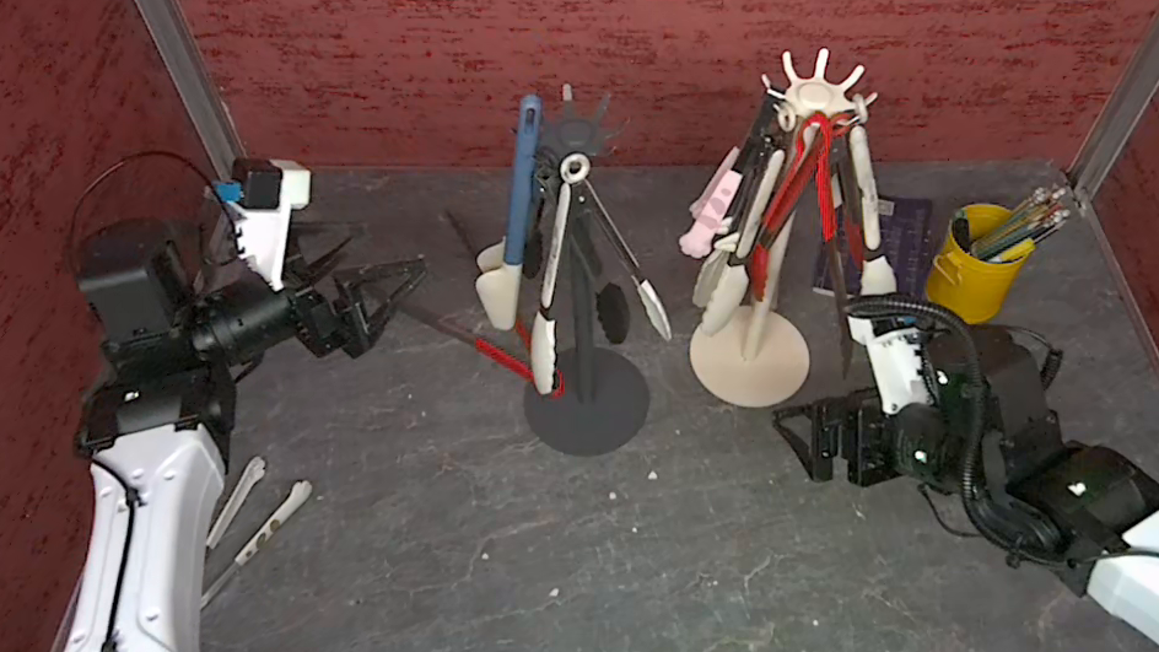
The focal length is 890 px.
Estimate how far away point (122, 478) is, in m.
0.51
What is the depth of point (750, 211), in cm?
77.8
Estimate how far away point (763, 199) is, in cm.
77.0
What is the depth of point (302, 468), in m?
0.95
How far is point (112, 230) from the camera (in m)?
0.61
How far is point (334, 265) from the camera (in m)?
0.77
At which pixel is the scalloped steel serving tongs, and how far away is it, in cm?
(723, 275), 82.2 cm
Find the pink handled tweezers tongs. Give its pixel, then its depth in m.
(710, 215), 0.800 m
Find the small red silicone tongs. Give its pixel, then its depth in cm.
(821, 125), 70.5 cm
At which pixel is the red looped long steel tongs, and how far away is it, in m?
(834, 128), 0.722 m
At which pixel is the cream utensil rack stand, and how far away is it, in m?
(749, 359), 1.038 m
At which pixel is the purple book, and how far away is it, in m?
(907, 230), 1.160 m
